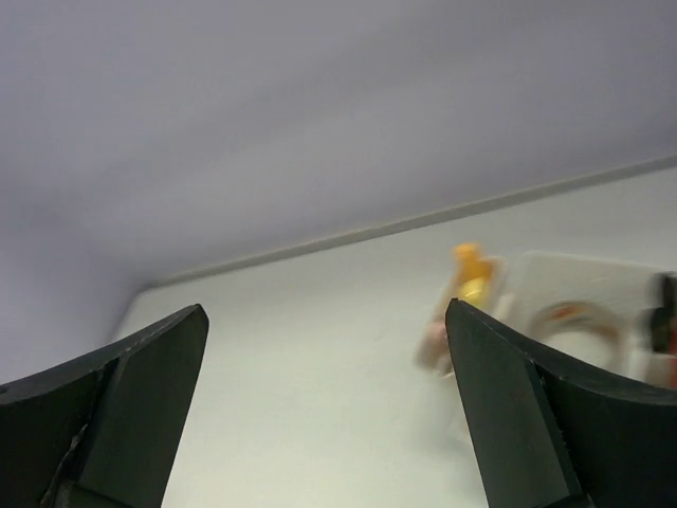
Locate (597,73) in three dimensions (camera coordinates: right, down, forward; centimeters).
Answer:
(29.8, -21.3, 48.1)

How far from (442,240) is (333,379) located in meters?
0.26

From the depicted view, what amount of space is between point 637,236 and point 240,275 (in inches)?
25.70

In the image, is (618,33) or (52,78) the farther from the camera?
(52,78)

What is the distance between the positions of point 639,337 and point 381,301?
32.0 cm

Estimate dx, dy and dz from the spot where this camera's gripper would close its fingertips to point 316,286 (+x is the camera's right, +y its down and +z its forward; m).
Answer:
(-0.035, 0.030, 0.559)

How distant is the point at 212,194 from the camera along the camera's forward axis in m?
0.77

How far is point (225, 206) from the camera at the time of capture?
31.18 inches

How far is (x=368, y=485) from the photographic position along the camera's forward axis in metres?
0.46

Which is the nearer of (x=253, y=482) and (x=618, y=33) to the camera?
(x=618, y=33)

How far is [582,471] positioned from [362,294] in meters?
0.58

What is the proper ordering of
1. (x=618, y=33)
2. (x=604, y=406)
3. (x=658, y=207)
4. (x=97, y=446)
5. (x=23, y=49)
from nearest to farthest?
(x=604, y=406) < (x=97, y=446) < (x=618, y=33) < (x=658, y=207) < (x=23, y=49)

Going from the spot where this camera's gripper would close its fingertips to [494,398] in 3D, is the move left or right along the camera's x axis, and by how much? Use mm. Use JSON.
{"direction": "right", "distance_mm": 44}

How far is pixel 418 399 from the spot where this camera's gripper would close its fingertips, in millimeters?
389

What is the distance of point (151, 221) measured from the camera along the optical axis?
86.7cm

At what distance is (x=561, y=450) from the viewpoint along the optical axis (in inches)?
2.86

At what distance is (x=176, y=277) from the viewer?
0.96 metres

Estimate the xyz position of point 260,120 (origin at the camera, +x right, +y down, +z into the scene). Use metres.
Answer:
(-0.119, -0.204, 0.622)

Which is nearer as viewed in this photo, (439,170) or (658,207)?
(658,207)

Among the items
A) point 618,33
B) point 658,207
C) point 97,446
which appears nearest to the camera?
point 97,446

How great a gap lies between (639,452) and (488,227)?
588 mm

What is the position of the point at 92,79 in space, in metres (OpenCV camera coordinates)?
(-0.372, -0.265, 0.619)

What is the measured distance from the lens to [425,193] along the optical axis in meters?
0.68

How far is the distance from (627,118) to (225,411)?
0.68 meters

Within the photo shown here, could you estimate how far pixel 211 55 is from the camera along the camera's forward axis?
55.3 centimetres

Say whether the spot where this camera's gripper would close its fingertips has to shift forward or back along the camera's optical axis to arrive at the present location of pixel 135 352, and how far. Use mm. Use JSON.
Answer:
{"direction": "back", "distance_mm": 50}

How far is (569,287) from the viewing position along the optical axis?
420 millimetres
